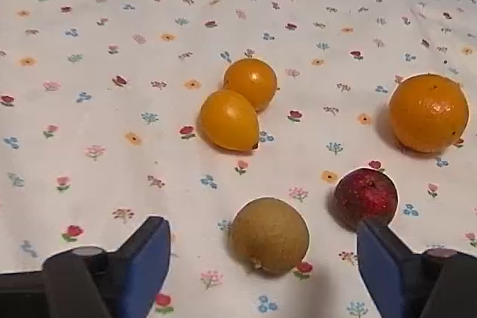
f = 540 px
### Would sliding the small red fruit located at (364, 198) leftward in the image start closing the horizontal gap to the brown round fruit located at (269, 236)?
Yes

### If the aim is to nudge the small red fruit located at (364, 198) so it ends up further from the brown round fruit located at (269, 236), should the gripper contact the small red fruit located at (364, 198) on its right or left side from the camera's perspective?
Left

